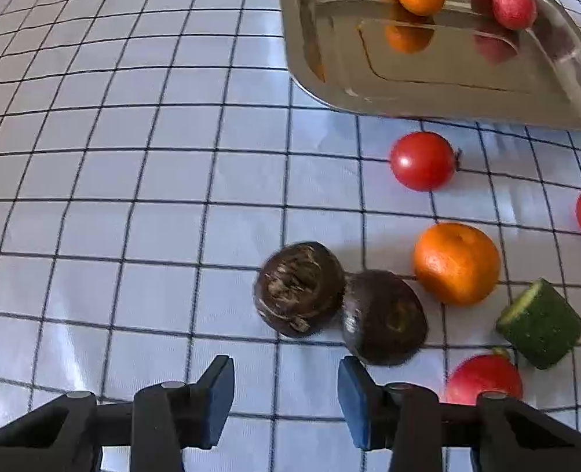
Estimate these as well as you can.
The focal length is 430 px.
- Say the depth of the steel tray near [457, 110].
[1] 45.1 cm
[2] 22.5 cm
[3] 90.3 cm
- 2
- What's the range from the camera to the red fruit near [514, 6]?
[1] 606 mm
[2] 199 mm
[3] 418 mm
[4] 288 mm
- 4
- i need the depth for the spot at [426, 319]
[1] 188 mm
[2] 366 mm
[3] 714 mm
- 1
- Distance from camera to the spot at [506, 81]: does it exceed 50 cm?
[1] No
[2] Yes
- 1
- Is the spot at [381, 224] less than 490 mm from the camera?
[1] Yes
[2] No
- 1
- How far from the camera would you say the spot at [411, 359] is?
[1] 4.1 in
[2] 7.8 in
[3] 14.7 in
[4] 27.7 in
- 2
